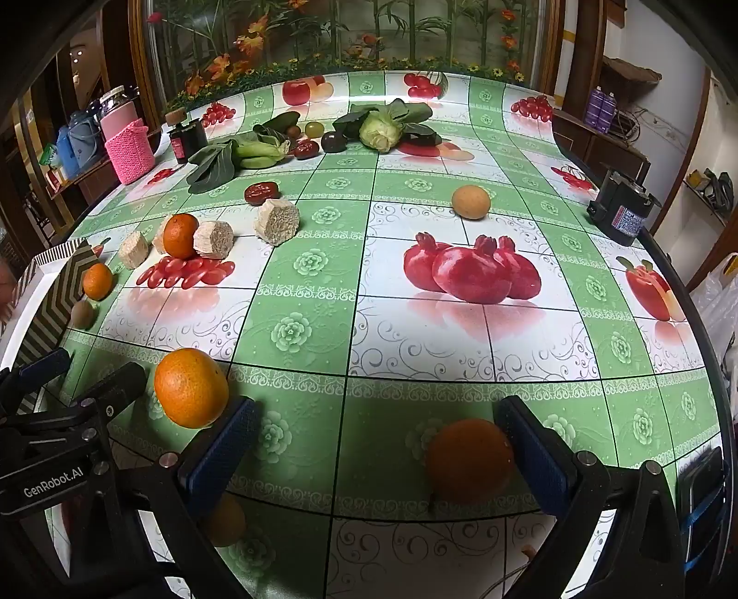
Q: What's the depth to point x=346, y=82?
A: 13.5 inches
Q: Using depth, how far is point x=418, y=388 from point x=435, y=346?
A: 0.9 inches
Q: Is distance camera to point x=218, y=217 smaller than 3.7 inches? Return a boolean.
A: false
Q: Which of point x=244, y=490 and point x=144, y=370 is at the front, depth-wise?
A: point x=244, y=490
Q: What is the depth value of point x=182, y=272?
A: 6.4 inches
